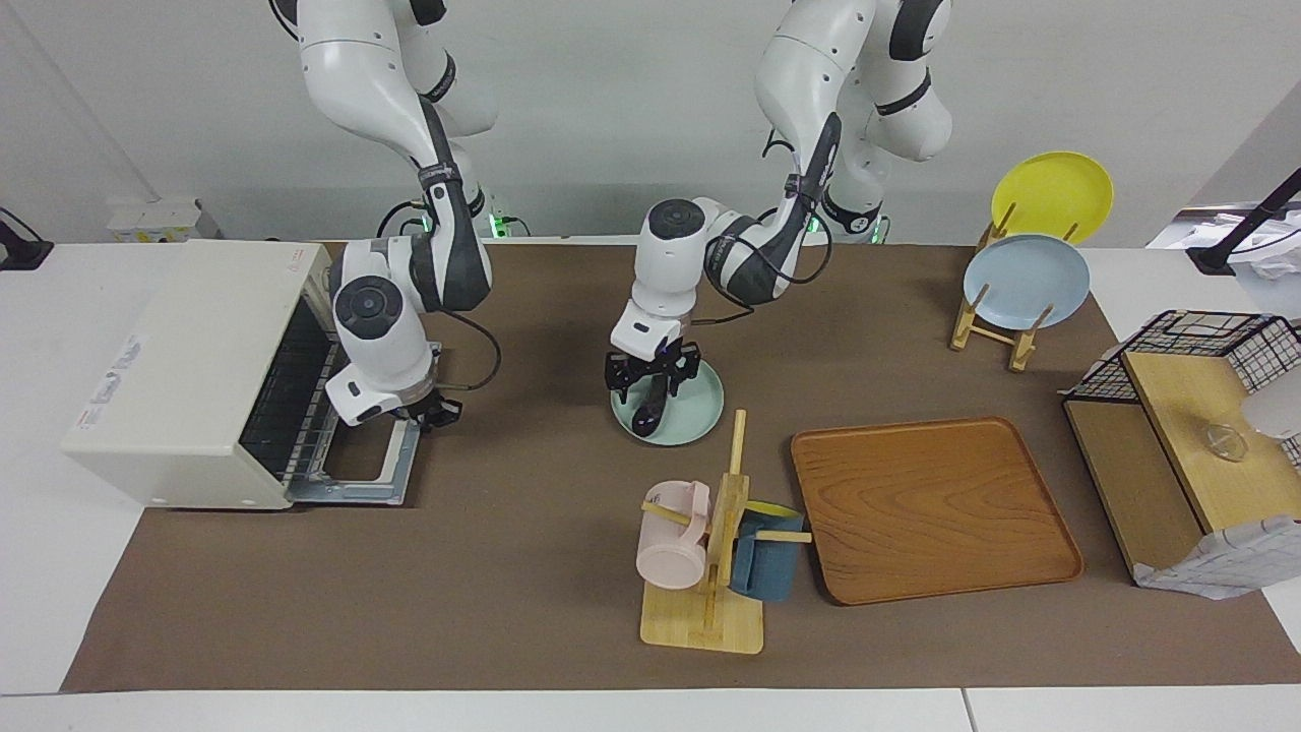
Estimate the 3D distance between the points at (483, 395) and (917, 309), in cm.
79.4
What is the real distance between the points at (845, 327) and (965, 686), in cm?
58.6
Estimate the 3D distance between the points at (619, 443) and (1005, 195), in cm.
83.3
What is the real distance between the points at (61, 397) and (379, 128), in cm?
77.4
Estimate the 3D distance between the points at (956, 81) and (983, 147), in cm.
26.5
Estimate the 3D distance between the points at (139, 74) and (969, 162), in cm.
223.0
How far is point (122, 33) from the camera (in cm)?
145.9
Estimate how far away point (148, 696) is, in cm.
76.9
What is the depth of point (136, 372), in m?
0.797
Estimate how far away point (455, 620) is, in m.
0.829
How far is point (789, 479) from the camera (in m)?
0.955
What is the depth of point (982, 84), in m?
1.663
